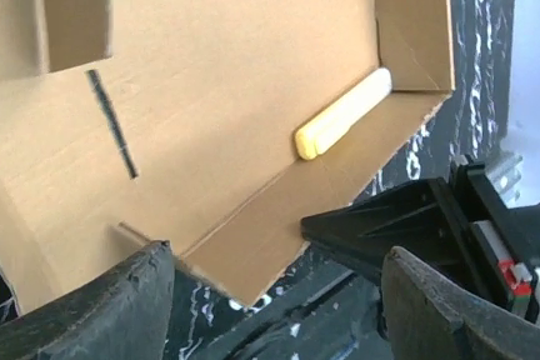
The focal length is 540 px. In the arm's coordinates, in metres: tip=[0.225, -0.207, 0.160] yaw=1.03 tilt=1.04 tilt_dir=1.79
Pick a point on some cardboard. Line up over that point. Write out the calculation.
Cardboard: at (49, 94)
Where the gripper would land: (20, 180)
Error right in the picture: about 0.017 m
Error up in the picture: about 0.037 m
Picture right, in the arm's axes = (cos(yaw), sin(yaw)) = (cos(1.03), sin(1.03)) = (0.515, 0.857)
Picture up, in the arm's axes = (-sin(yaw), cos(yaw)) = (-0.857, 0.515)
Move = error right * picture right + error up * picture up = 0.017 * (0.515, 0.857) + 0.037 * (-0.857, 0.515) = (-0.023, 0.034) m
Goal = tip + move = (0.225, -0.207) + (-0.023, 0.034) = (0.202, -0.173) m
Distance to move = sqrt((-0.023)^2 + 0.034^2) = 0.041 m
Lined up before the move (within 0.02 m)? 0.041 >= 0.02, so no
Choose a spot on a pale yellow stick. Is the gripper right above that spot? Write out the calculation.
Pale yellow stick: at (325, 129)
Where the gripper would land: (20, 180)
Error right in the picture: about 0.211 m
Error up in the picture: about 0.003 m
Picture right, in the arm's axes = (cos(yaw), sin(yaw)) = (cos(1.03), sin(1.03)) = (0.515, 0.857)
Picture up, in the arm's axes = (-sin(yaw), cos(yaw)) = (-0.857, 0.515)
Move = error right * picture right + error up * picture up = 0.211 * (0.515, 0.857) + 0.003 * (-0.857, 0.515) = (0.106, 0.182) m
Goal = tip + move = (0.225, -0.207) + (0.106, 0.182) = (0.331, -0.025) m
Distance to move = sqrt(0.106^2 + 0.182^2) = 0.211 m
Lined up (within 0.02 m)? 0.211 >= 0.02, so no
